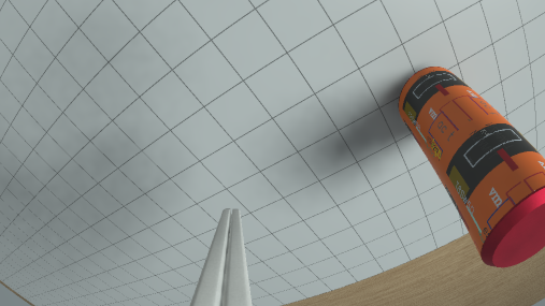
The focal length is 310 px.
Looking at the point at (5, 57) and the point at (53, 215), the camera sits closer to the point at (5, 57).
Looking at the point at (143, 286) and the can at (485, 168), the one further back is the point at (143, 286).
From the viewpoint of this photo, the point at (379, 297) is 2088 millimetres away.
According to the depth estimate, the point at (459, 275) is 1972 millimetres from the camera.
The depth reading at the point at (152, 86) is 205 millimetres.
